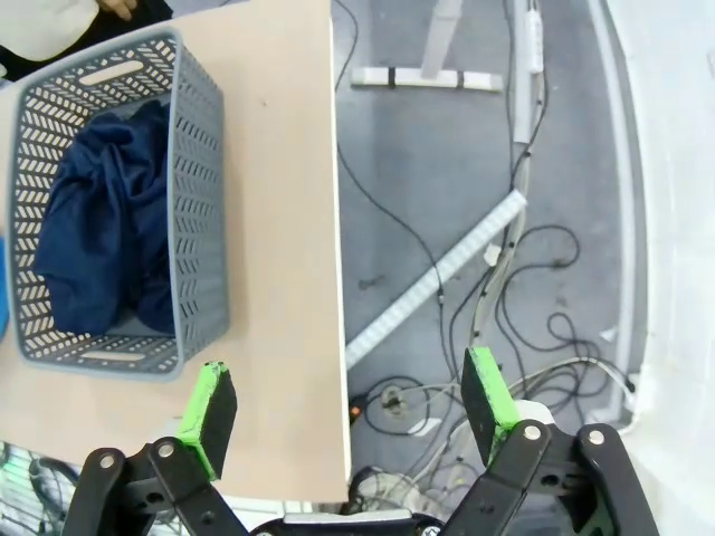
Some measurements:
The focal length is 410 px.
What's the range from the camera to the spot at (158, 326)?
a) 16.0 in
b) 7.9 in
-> a) 16.0 in
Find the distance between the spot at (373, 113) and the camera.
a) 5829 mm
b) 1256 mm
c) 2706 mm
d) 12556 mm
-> b) 1256 mm
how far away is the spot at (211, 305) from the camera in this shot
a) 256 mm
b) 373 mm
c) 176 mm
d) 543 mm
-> b) 373 mm
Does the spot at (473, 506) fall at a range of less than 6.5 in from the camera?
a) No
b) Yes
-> b) Yes
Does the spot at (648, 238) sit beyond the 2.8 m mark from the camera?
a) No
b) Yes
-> a) No
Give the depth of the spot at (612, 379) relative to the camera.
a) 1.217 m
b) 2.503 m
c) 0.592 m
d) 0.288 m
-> a) 1.217 m
